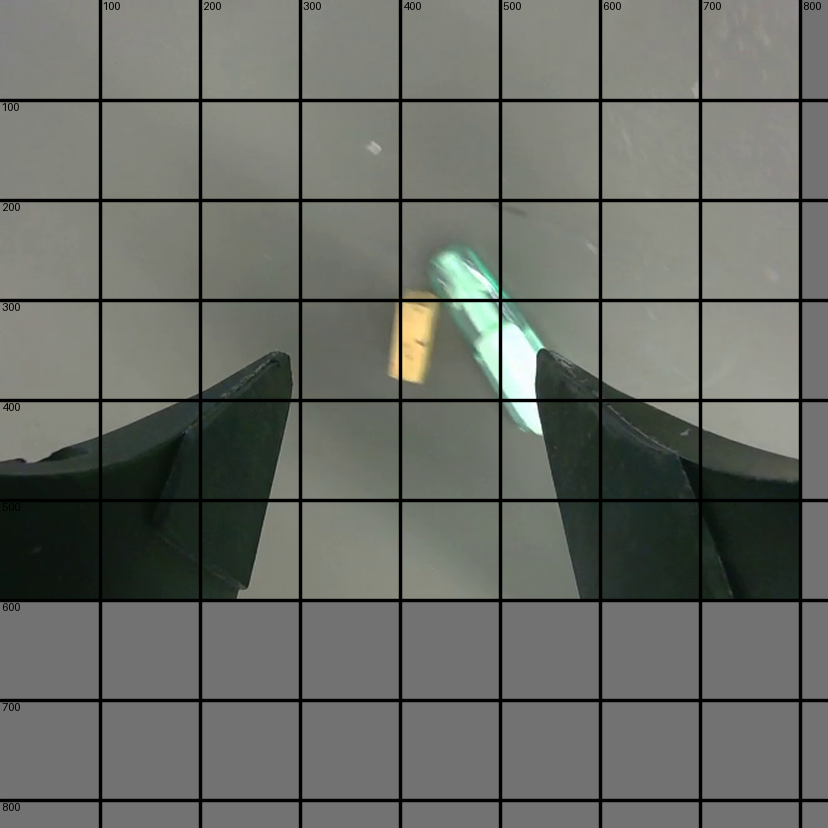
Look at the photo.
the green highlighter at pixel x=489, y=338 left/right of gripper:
right
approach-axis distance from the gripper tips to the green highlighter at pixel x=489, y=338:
34 millimetres
